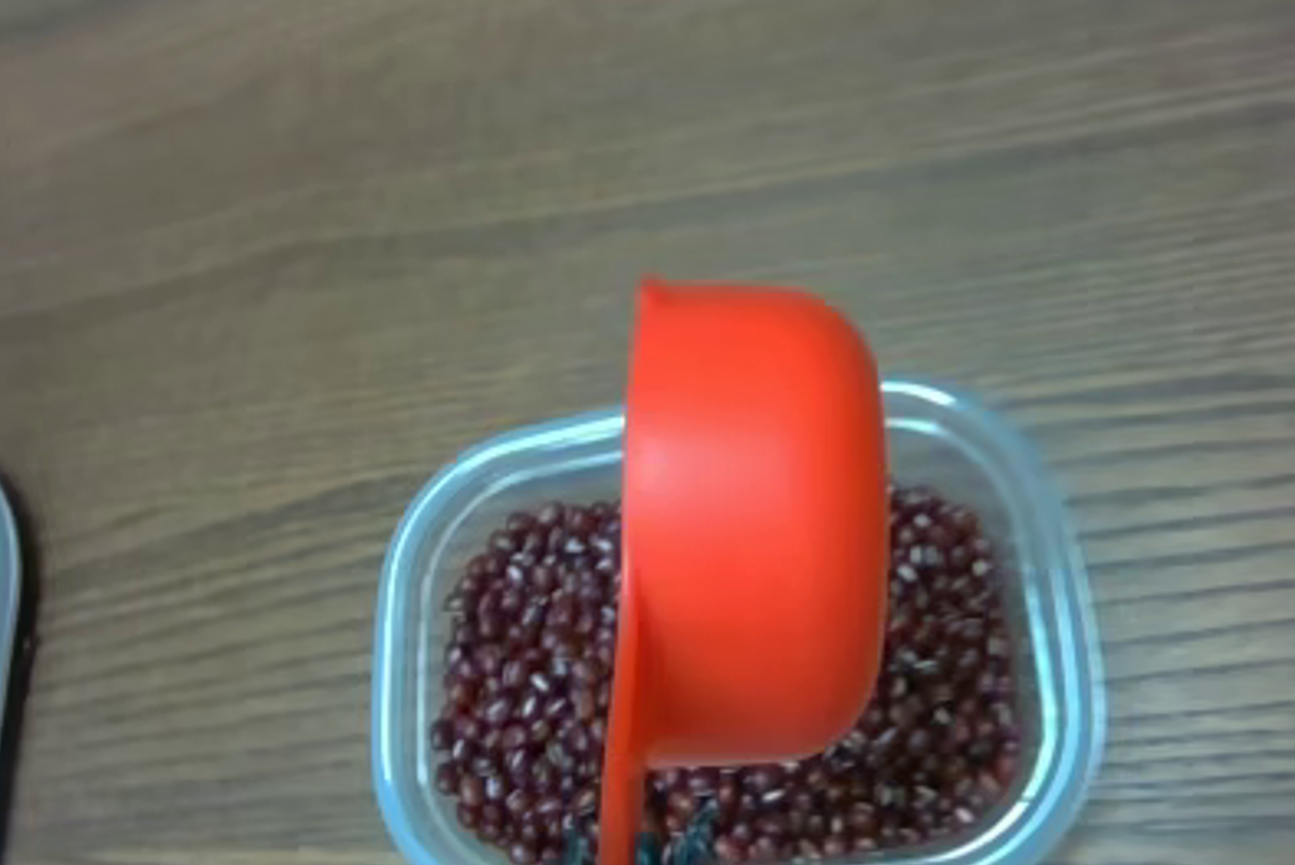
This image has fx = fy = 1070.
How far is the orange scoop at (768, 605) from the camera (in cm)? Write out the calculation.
True span ≈ 2.5 cm
Opposite edges: (624, 596), (883, 613)
Apparent span = √((883 − 624)² + (613 − 596)²) = 260 px
Depth = focal length × true span / apparent span = 1070 × 2.5 / 260 = 10.3 cm
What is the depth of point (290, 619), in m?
0.352
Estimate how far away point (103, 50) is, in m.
0.470
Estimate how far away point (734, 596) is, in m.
0.096
